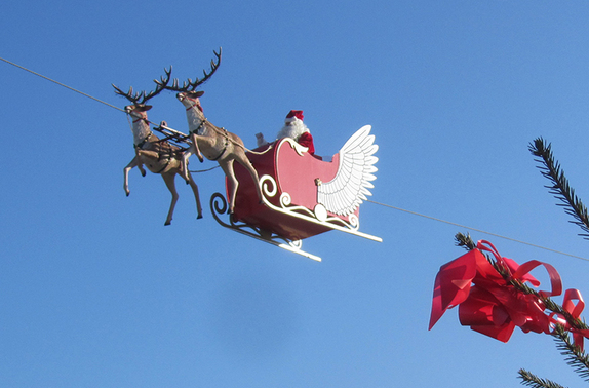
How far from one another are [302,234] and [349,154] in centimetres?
98

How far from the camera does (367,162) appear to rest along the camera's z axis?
701 cm

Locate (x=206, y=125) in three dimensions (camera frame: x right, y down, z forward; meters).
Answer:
(-0.58, -0.45, 5.97)

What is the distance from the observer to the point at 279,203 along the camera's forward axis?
19.7ft

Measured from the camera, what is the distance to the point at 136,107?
5.80 m

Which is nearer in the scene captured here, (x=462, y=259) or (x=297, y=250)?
(x=462, y=259)

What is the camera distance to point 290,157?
20.7 feet

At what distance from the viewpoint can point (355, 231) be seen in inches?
249

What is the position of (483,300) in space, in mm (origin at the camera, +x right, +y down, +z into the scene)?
(411, 230, 1862)

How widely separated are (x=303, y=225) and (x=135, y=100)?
1394 mm

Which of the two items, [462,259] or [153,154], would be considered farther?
[153,154]

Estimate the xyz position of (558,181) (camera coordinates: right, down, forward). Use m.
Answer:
(0.44, -0.02, 1.43)

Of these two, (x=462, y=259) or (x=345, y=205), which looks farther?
(x=345, y=205)

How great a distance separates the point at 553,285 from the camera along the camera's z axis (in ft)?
5.70

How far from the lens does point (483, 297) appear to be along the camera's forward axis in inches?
73.3

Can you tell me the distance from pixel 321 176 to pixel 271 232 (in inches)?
25.1

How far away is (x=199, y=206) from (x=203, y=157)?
340mm

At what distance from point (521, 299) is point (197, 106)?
4520mm

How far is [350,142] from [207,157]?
1.54 m

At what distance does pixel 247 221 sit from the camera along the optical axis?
605cm

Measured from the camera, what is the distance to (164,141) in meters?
5.80
